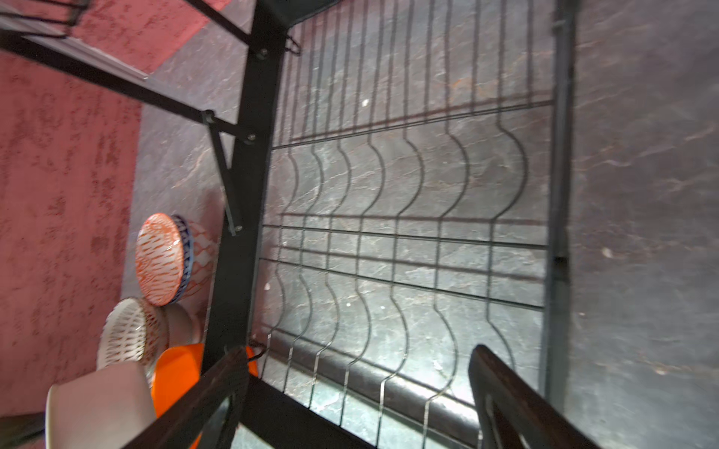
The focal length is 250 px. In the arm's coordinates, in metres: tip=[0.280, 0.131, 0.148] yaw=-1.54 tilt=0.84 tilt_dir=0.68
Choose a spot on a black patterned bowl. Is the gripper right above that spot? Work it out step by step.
Black patterned bowl: at (124, 334)
Where the gripper would land: (446, 308)
Error right in the picture ≈ -0.439 m
Error up in the picture ≈ -0.061 m
Picture right, in the arm's axes = (cos(yaw), sin(yaw)) = (cos(-1.54), sin(-1.54)) = (0.031, -1.000)
Picture up, in the arm's axes = (-sin(yaw), cos(yaw)) = (1.000, 0.031)
Move = error right × picture right + error up × picture up = -0.439 × (0.031, -1.000) + (-0.061) × (1.000, 0.031) = (-0.075, 0.437) m
New position = tip + move = (0.280, 0.131) + (-0.075, 0.437) = (0.205, 0.568) m
Distance to move = √((-0.075)² + 0.437²) = 0.443 m
Lined up (within 0.02 m)? 0.443 ≥ 0.02, so no
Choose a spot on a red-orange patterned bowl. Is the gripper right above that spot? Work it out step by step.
Red-orange patterned bowl: at (161, 258)
Where the gripper would land: (446, 308)
Error right in the picture ≈ -0.401 m
Error up in the picture ≈ 0.042 m
Picture right, in the arm's axes = (cos(yaw), sin(yaw)) = (cos(-1.54), sin(-1.54)) = (0.031, -1.000)
Picture up, in the arm's axes = (-sin(yaw), cos(yaw)) = (1.000, 0.031)
Move = error right × picture right + error up × picture up = -0.401 × (0.031, -1.000) + 0.042 × (1.000, 0.031) = (0.030, 0.402) m
New position = tip + move = (0.280, 0.131) + (0.030, 0.402) = (0.310, 0.533) m
Distance to move = √(0.030² + 0.402²) = 0.403 m
Lined up (within 0.02 m)? 0.403 ≥ 0.02, so no
